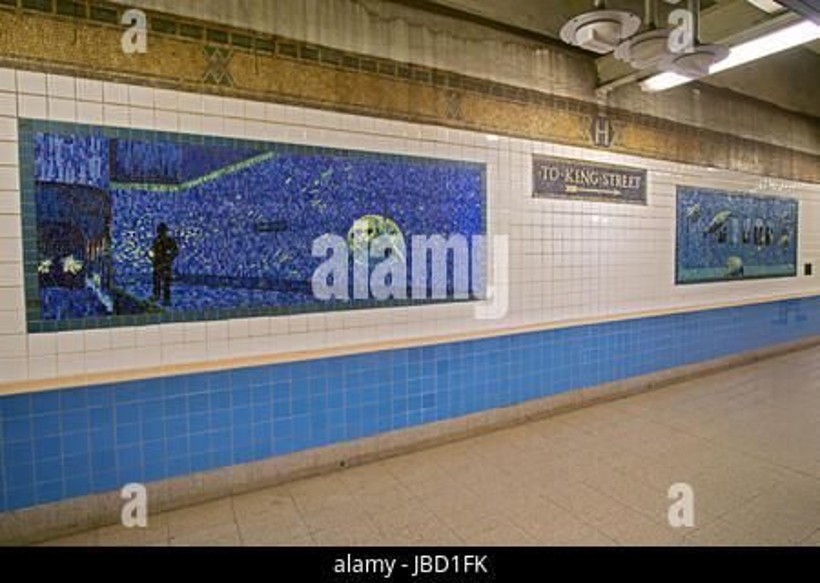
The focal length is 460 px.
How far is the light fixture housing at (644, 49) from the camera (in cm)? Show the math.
Opposite edges: (614, 55), (668, 36)
True size ≈ 36.1 cm
Size in pixels = √((668 − 614)² + (55 − 36)²) = 57 px
Depth = focal length × true size ÷ size in pixels = 460 × 36.1 ÷ 57 = 291.3 cm
